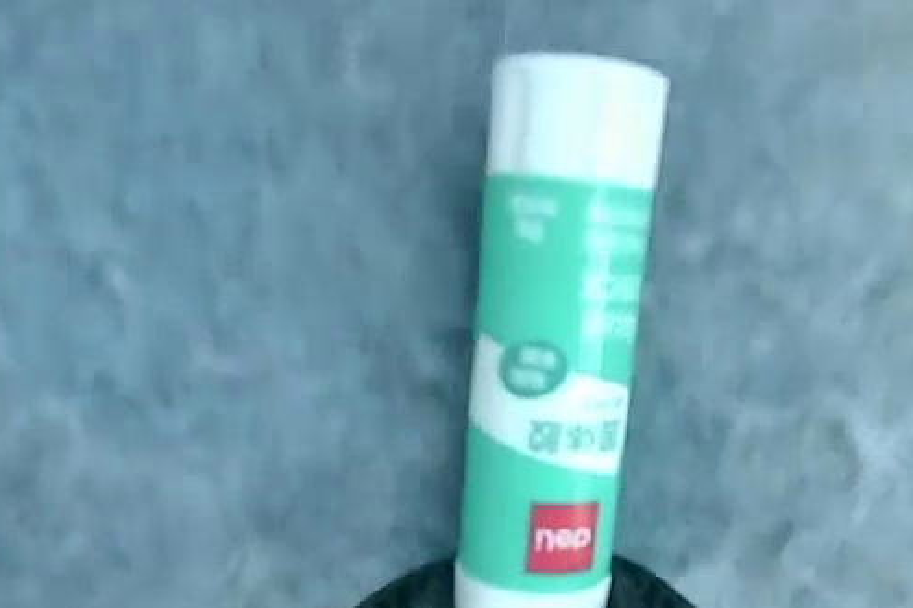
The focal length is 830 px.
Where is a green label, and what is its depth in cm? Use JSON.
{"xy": [564, 244], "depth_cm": 9.6}
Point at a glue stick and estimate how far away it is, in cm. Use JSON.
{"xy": [577, 124], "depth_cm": 9.0}
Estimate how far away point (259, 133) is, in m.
0.106
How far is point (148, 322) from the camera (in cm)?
11.3
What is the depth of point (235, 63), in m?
0.103
